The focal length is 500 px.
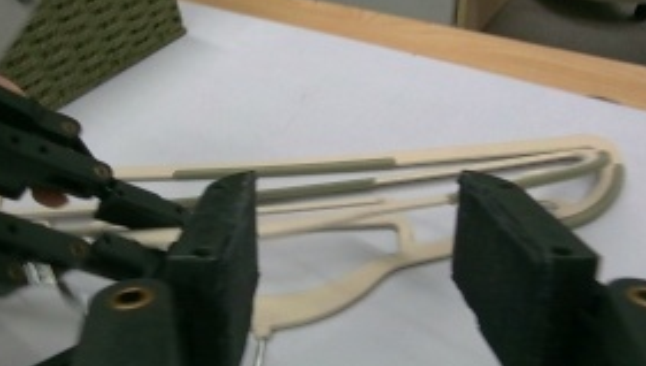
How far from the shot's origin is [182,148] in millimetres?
363

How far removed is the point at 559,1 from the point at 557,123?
1679 millimetres

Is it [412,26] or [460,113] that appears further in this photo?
[412,26]

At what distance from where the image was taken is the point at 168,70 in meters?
0.45

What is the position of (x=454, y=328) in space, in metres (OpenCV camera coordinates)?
(0.063, 0.069, 0.241)

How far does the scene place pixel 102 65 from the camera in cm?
43.2

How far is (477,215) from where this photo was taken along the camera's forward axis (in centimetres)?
9.0

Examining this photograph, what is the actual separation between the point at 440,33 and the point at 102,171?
37.8 cm

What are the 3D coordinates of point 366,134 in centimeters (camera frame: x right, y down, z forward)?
(3.1, -3.4, 35.4)

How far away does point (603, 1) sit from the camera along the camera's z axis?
1.72 m

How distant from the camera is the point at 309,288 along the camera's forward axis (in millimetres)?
264

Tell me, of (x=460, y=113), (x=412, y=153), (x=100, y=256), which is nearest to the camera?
(x=100, y=256)

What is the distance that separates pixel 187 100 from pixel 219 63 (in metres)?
0.06

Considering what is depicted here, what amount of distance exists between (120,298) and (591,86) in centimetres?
42.6

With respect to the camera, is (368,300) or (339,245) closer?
(368,300)

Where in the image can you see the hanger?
(403, 208)

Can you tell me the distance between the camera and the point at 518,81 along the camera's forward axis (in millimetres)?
382

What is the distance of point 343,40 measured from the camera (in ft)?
1.50
